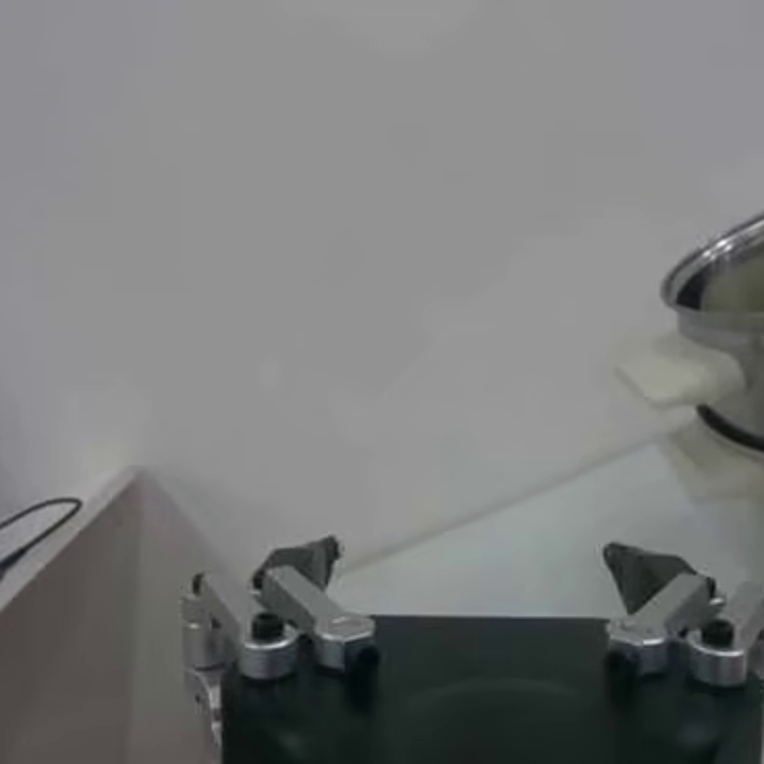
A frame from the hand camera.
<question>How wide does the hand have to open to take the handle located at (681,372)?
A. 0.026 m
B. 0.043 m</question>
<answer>B.</answer>
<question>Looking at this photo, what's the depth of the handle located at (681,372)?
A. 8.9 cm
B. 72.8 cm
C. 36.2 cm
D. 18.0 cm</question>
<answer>C.</answer>
